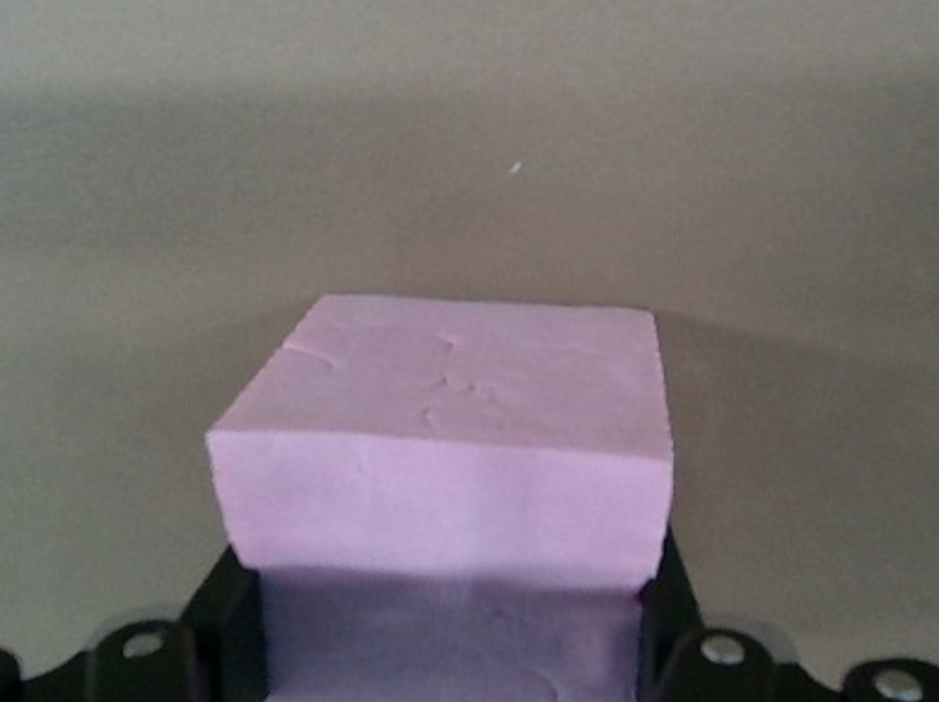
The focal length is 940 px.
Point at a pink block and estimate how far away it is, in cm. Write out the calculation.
Location: (442, 474)
Edge pixels: (232, 541), (654, 562)
Apparent size = √((654 − 232)² + (562 − 541)²) = 423 px
Actual size ≈ 5.8 cm
Depth = focal length × actual size ÷ apparent size = 940 × 5.8 ÷ 423 = 12.9 cm
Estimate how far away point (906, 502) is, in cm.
18.2
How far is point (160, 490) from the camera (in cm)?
19.5
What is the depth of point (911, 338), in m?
0.17
